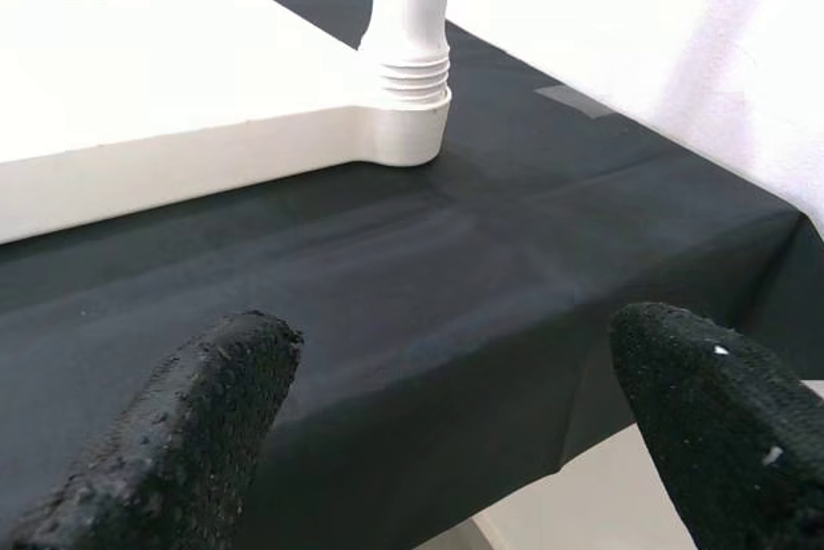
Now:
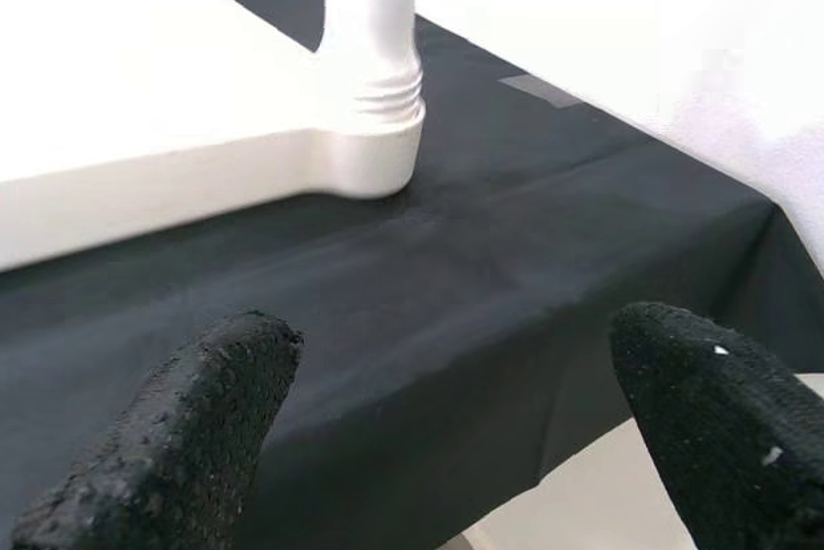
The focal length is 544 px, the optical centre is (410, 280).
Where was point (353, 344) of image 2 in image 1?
[388, 327]
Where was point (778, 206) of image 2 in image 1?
[806, 217]
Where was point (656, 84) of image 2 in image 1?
[687, 96]
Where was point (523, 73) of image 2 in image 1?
[558, 84]
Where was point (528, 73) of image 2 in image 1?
[563, 84]
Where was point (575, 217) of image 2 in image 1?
[601, 220]
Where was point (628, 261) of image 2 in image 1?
[651, 263]
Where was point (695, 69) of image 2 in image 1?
[727, 82]
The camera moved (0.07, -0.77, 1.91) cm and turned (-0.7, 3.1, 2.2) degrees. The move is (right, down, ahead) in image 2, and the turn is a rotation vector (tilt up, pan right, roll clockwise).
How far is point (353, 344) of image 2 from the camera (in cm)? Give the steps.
In image 1: (388, 327)
Lens distortion: small
Without the rotation = (388, 327) rotated by (0.7, -3.1, -2.2) degrees = (360, 322)
Parallax in y = 322 - 344 = -22 px
Pixels from centre = 322 - 280 = 42 px
Depth = (focal length * move down - pixels from centre * move ahead) / parallax = (544 * (-0.77) - 42 * 1.91) / (-22) = (-418.88 - 80.22) / (-22) = -499.1 / (-22) = 22.7 cm
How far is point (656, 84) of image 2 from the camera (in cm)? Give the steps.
In image 1: (687, 96)
Lens distortion: small
Without the rotation = (687, 96) rotated by (0.7, -3.1, -2.2) degrees = (645, 84)
Parallax in x = 645 - 656 = -11 px
Pixels from centre = 645 - 410 = 235 px
Depth = (focal length * move right - pixels from centre * move ahead) / parallax = (544 * 0.07 - 235 * 1.91) / (-11) = (38.08 - 448.85) / (-11) = -410.77 / (-11) = 37.3 cm
